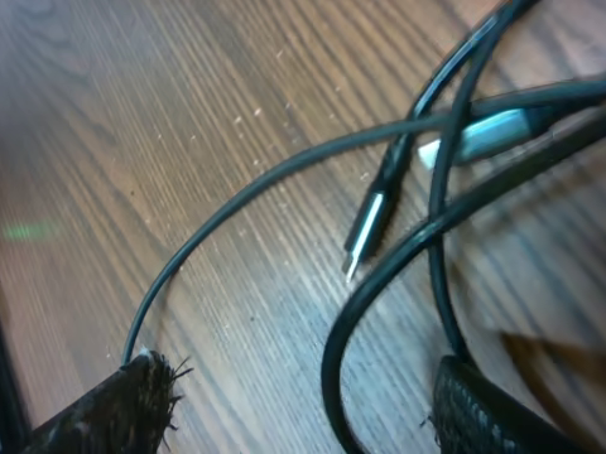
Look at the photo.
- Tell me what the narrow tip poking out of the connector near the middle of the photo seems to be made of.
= It seems to be made of shiny metal.
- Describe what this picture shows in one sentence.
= Several dark cables, some ending in metal connectors, lie across a wood-grained surface, with two dark, bristly gripper tips at the bottom edge.
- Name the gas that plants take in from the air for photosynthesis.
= Carbon dioxide
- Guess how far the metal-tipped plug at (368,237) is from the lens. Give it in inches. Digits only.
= 5.1
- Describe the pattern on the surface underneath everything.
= It has a streaky wood grain of darker and lighter brown lines.
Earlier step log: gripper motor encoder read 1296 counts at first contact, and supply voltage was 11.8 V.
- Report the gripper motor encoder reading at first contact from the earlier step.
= The encoder read 1296 counts at first contact.
